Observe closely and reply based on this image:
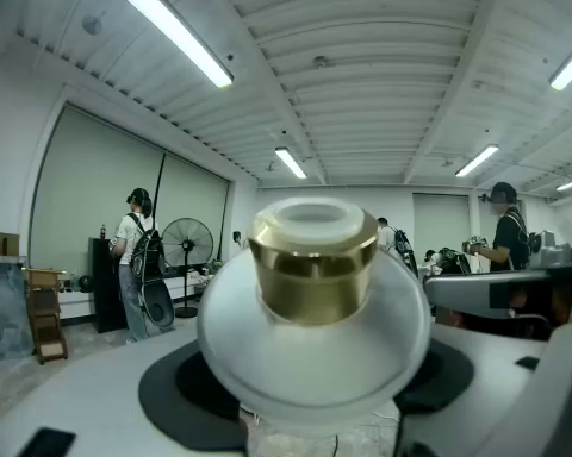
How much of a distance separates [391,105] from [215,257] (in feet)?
13.758

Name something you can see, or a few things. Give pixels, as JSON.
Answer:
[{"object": "gold collar", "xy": [314, 274]}, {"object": "container", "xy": [314, 332]}]

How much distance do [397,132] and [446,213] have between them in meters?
2.758

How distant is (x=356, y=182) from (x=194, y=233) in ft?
11.658

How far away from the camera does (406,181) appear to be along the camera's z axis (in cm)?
342.1

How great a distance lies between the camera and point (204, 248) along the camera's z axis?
262.5cm

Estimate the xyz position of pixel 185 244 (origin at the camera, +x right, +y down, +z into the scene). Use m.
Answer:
(-1.456, 0.226, 2.459)

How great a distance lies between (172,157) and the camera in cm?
279.8

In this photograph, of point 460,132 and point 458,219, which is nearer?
point 460,132

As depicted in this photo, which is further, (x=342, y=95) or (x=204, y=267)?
(x=204, y=267)

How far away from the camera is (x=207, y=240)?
8.639ft

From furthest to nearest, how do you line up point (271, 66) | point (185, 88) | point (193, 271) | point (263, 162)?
point (263, 162)
point (193, 271)
point (185, 88)
point (271, 66)

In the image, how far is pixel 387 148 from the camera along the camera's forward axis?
265.4 centimetres

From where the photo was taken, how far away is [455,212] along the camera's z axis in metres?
3.294

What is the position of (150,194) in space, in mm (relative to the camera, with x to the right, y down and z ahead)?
(-2141, -535, 2522)

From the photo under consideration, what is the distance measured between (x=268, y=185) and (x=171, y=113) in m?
2.966

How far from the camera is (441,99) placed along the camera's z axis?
4.413ft

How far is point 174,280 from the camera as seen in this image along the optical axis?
2.843 m
